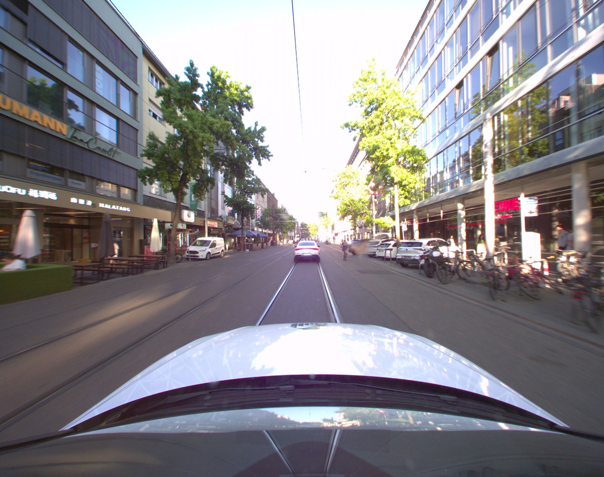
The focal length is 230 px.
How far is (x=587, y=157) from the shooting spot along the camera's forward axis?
298 inches

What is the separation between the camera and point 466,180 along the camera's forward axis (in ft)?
46.3

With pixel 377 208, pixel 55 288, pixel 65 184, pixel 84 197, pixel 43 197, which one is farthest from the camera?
pixel 377 208

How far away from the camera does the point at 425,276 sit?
9.65 m

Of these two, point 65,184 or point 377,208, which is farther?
point 377,208

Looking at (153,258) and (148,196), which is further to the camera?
(148,196)

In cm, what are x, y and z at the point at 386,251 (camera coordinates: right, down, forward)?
(593, 105, 1661)

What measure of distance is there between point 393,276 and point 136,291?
9.36m

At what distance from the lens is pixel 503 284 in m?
7.07

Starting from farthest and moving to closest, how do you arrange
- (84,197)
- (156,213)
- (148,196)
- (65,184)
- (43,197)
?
(148,196), (156,213), (65,184), (84,197), (43,197)

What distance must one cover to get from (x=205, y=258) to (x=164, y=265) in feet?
11.0

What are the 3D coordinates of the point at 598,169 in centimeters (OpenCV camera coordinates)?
(1106, -253, 855)

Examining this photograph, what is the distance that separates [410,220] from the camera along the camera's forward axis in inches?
961

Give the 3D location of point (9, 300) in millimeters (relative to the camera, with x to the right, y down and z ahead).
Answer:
(-7895, 1670, 6007)

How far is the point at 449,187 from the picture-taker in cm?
1521

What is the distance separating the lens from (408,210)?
21389mm

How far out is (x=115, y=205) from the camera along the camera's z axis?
12690 millimetres

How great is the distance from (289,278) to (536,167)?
36.1 feet

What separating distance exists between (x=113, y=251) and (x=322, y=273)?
923 cm

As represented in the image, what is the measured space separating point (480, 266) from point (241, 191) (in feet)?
93.2

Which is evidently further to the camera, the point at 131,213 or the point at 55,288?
the point at 131,213

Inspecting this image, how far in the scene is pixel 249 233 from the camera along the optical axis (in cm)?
3428

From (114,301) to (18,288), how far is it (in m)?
2.94
